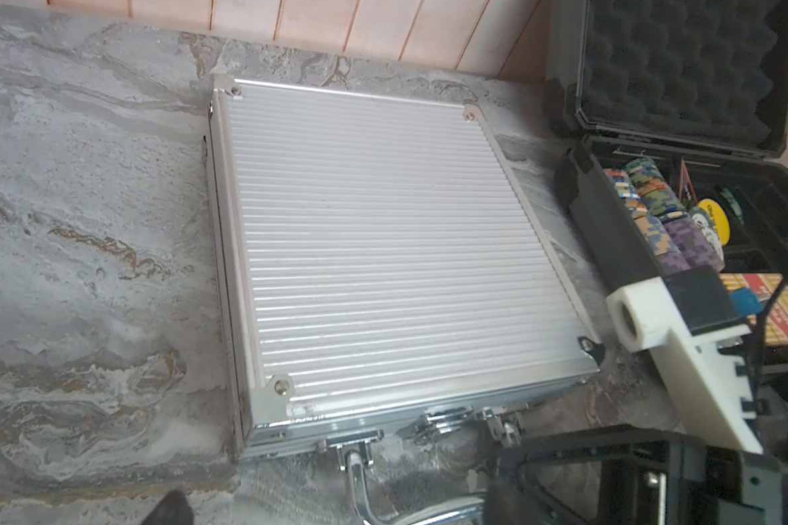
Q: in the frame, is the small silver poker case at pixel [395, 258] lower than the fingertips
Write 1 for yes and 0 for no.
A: 0.
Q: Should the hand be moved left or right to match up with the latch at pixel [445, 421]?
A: The lateral correction needed for the latch at pixel [445, 421] is to the right.
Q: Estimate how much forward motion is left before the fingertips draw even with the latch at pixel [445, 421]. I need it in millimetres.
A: The axial distance from the jaws to the latch at pixel [445, 421] is 102 millimetres.
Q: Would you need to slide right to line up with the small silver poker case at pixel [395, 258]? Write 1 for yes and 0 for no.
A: 1
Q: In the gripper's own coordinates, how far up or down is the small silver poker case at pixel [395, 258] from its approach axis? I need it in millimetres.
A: In the gripper's frame, the vertical correction needed to align with the small silver poker case at pixel [395, 258] is 25 millimetres down.
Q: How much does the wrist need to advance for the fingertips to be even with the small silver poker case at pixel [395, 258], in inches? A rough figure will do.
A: The gripper's remaining advance to be level with the small silver poker case at pixel [395, 258] is 6 inches.
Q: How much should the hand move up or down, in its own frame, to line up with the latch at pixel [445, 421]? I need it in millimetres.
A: In the gripper frame, the vertical correction needed to align with the latch at pixel [445, 421] is 85 millimetres down.
